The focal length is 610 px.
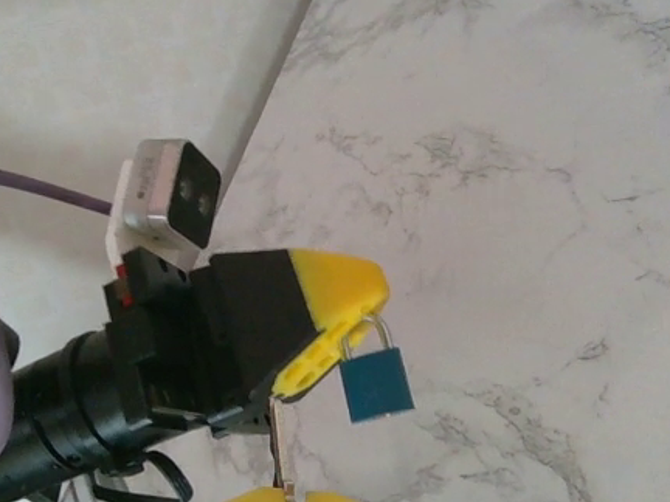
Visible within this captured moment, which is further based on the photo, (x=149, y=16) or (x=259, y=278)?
(x=149, y=16)

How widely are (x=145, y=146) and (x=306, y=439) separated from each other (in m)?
0.215

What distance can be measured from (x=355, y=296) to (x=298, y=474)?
195mm

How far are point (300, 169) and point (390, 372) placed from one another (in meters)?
0.337

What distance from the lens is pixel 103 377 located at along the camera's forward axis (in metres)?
0.233

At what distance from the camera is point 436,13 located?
46.9 centimetres

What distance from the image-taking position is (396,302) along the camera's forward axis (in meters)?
0.375

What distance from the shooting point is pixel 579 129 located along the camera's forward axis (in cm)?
32.2

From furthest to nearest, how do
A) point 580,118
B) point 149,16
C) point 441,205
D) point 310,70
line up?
point 149,16, point 310,70, point 441,205, point 580,118

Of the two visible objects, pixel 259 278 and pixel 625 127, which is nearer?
pixel 259 278

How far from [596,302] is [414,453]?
0.118 metres

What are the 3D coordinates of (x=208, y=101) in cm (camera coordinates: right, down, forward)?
(-14.7, -17.3, 71.1)

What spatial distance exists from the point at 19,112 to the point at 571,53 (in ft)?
1.688

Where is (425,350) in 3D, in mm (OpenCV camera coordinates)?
(50, 56, 341)

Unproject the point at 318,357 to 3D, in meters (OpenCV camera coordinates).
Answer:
(-0.007, 0.042, 0.240)

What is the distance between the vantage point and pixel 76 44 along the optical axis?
62.2 cm

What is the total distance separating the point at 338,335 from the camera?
239mm

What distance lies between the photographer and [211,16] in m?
0.697

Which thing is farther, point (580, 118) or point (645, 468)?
point (580, 118)

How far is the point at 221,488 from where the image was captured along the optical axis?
0.442 meters

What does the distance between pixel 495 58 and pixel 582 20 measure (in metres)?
0.057

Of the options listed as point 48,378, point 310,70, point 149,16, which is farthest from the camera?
point 149,16

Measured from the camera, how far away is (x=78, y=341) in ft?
0.825
